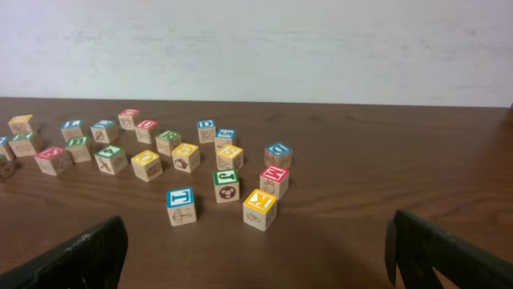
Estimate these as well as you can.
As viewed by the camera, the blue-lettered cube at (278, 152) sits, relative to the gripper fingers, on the right.
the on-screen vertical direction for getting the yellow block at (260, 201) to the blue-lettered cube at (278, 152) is up
